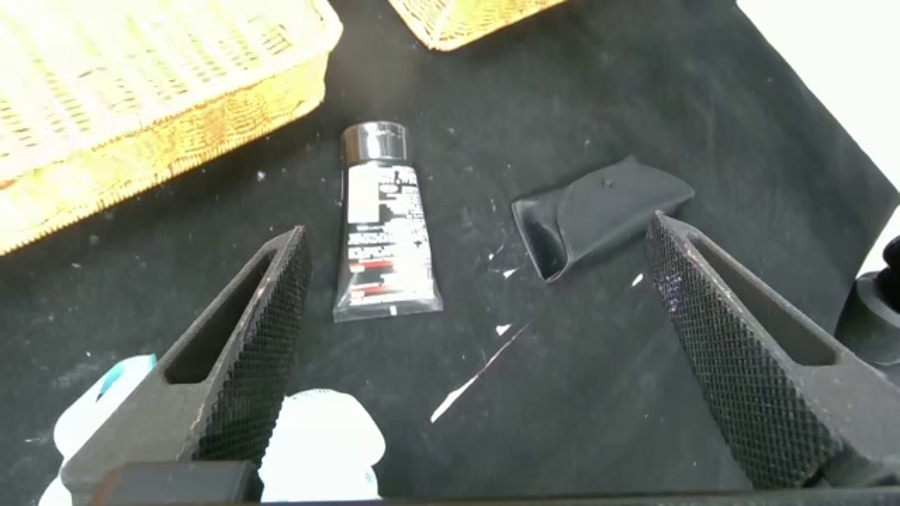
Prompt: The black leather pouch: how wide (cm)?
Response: 6.5

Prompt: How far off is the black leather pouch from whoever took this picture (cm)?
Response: 37.4

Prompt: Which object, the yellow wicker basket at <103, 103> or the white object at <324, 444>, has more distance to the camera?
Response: yellow wicker basket

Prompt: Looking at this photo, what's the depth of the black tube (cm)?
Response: 30.2

